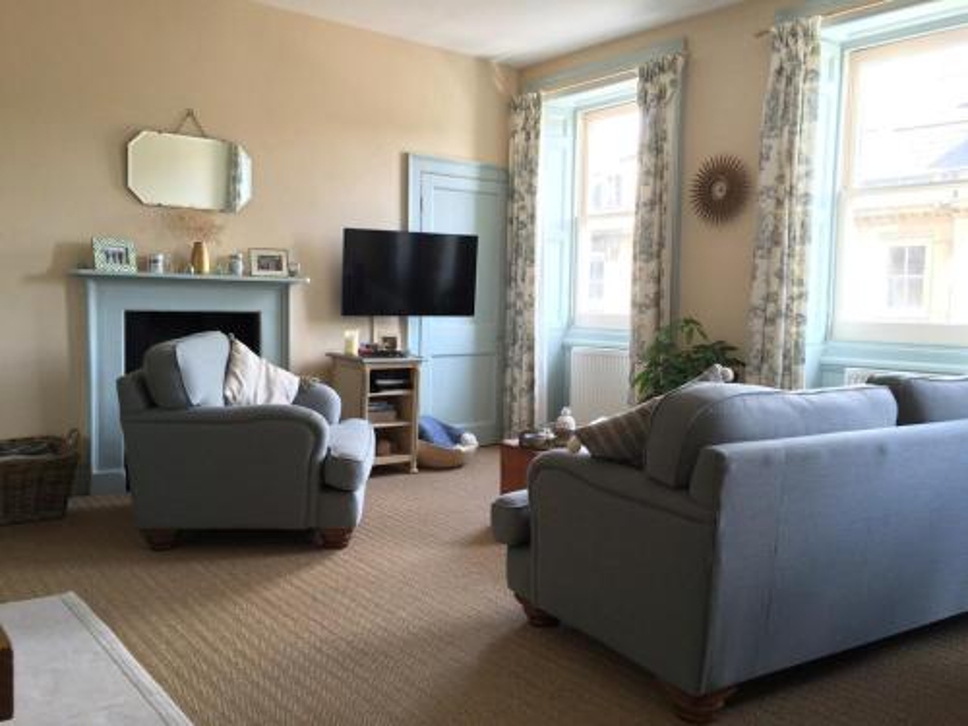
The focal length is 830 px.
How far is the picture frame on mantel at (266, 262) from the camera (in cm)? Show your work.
Edges: (248, 262), (288, 262)
Real span ≈ 24.7 cm
Span in the image = 288 - 248 = 40 px
Depth = focal length · real span / span in the image = 830 · 24.7 / 40 = 512.5 cm
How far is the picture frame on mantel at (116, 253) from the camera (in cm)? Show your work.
Edges: (92, 255), (136, 255)
Real span ≈ 24.1 cm
Span in the image = 136 - 92 = 44 px
Depth = focal length · real span / span in the image = 830 · 24.1 / 44 = 454.6 cm
